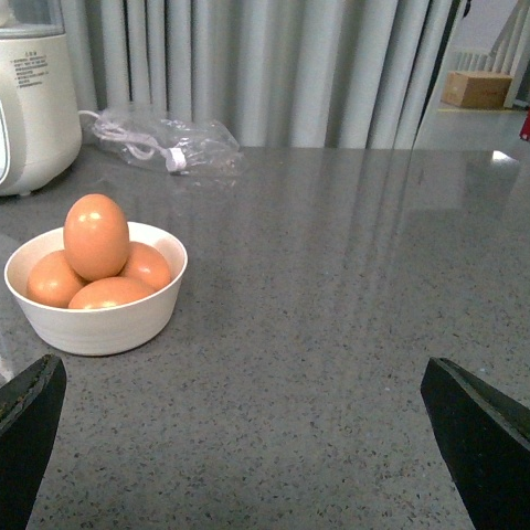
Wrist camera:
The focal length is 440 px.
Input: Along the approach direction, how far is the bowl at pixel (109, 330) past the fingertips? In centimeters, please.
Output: approx. 13.1 centimeters
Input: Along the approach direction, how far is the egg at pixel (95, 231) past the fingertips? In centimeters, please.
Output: approx. 17.2 centimeters
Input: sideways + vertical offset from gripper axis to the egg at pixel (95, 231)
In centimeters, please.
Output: left 7.3 centimeters / down 4.5 centimeters
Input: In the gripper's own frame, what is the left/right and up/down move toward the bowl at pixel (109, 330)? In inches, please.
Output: left 2.4 inches / down 3.6 inches
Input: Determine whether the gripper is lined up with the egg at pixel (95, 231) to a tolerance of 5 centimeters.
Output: nope
